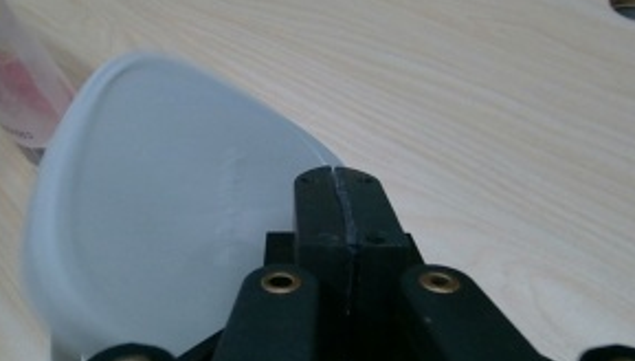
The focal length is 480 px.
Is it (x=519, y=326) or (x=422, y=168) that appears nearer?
(x=519, y=326)

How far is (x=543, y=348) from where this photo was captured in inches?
8.74

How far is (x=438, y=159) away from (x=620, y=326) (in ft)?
0.402

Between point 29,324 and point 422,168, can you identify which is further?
point 422,168

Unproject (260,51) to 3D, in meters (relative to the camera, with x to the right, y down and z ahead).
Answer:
(-0.044, -0.099, 0.364)

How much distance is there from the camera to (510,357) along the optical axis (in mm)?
59

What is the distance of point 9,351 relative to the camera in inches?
9.17

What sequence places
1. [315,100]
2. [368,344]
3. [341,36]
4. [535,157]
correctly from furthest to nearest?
[341,36], [315,100], [535,157], [368,344]

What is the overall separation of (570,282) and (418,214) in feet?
0.262

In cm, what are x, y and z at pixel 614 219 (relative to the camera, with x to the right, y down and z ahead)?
(15.6, 2.0, 26.0)

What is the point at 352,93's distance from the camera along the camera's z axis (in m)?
0.330

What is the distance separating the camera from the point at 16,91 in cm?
21.8

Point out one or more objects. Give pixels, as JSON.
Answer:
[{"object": "lid", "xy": [157, 210]}]

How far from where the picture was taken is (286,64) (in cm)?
35.3

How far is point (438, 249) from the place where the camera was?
255 millimetres

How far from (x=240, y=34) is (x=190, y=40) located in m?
0.041

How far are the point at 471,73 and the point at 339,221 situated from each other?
0.277m

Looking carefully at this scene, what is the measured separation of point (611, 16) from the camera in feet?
1.188
